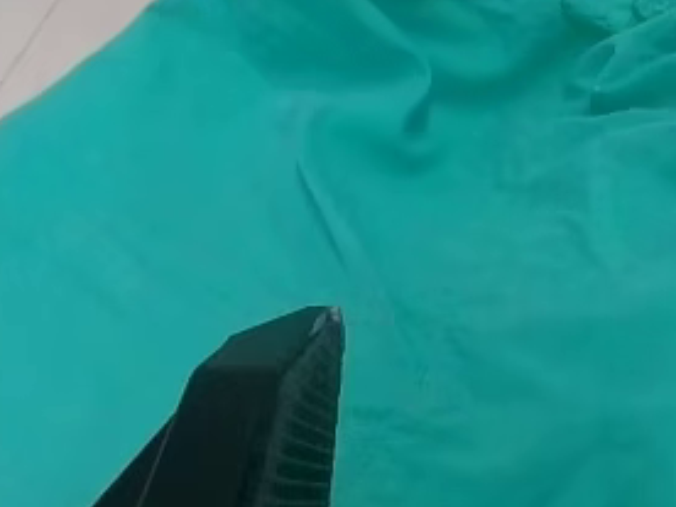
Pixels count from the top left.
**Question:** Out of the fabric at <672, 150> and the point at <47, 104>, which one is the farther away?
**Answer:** The point at <47, 104>

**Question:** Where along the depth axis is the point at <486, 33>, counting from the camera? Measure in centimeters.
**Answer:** 27 cm

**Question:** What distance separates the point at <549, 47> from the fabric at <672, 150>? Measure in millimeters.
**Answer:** 51 mm

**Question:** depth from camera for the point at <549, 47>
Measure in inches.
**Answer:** 10 in

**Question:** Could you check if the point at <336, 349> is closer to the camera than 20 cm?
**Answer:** Yes

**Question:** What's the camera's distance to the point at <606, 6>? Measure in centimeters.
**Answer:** 26 cm

